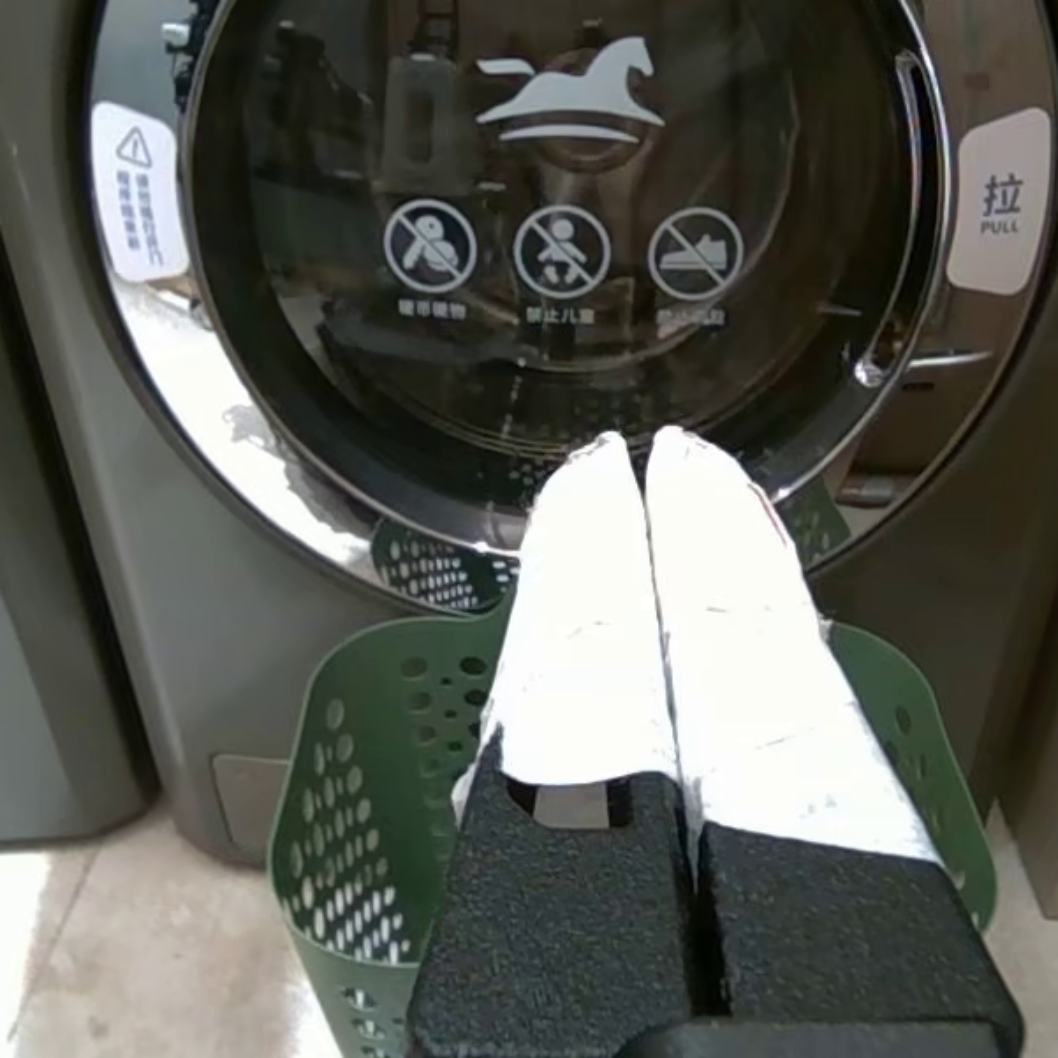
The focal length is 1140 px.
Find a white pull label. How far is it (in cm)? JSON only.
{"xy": [1007, 148], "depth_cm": 58.2}
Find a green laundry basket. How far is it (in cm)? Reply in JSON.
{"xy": [396, 694], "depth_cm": 76.3}
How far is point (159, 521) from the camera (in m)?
0.746
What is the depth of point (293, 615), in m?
0.774
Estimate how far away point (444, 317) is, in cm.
65.0
